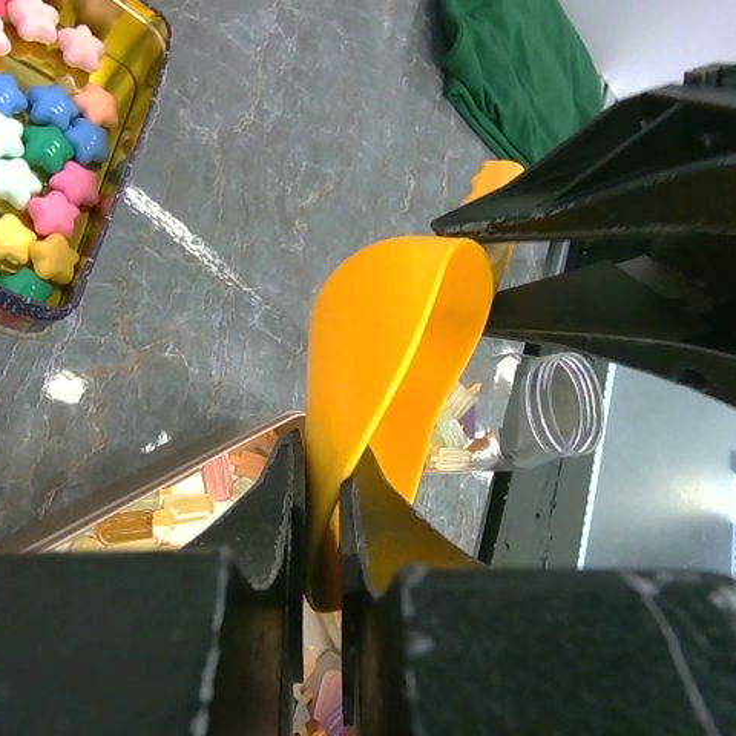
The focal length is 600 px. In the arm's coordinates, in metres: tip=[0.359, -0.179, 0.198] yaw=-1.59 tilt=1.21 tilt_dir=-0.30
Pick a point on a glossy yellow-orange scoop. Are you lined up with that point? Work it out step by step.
Glossy yellow-orange scoop: pixel (400, 313)
Where the gripper would land if lowered straight down: (104, 481)
Gap right in the image ~ 0.005 m
Gap up in the image ~ 0.029 m
Image right, in the arm's axes = (cos(yaw), sin(yaw)) = (cos(-1.59), sin(-1.59)) = (-0.019, -1.000)
Image up, in the arm's axes = (-sin(yaw), cos(yaw)) = (1.000, -0.019)
Move = gap right * image right + gap up * image up = 0.005 * (-0.019, -1.000) + 0.029 * (1.000, -0.019) = (0.029, -0.006) m
Target = tip + move = (0.359, -0.179) + (0.029, -0.006) = (0.388, -0.185) m
Distance to move = sqrt(0.029**2 + (-0.006)**2) = 0.030 m
Lined up (within 0.02 m)? 0.030 >= 0.02, so no
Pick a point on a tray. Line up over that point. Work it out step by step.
Tray: pixel (134, 31)
Where the gripper would land if lowered straight down: (104, 481)
Gap right in the image ~ -0.016 m, after correcting for the viewing angle (in raw pixels, the point is right of the landing spot)
Gap up in the image ~ 0.229 m
Image right, in the arm's axes = (cos(yaw), sin(yaw)) = (cos(-1.59), sin(-1.59)) = (-0.019, -1.000)
Image up, in the arm's axes = (-sin(yaw), cos(yaw)) = (1.000, -0.019)
Move = gap right * image right + gap up * image up = -0.016 * (-0.019, -1.000) + 0.229 * (1.000, -0.019) = (0.229, 0.012) m
Target = tip + move = (0.359, -0.179) + (0.229, 0.012) = (0.588, -0.167) m
Distance to move = sqrt(0.229**2 + 0.012**2) = 0.229 m
Lined up before moving (within 0.02 m)? 0.229 >= 0.02, so no
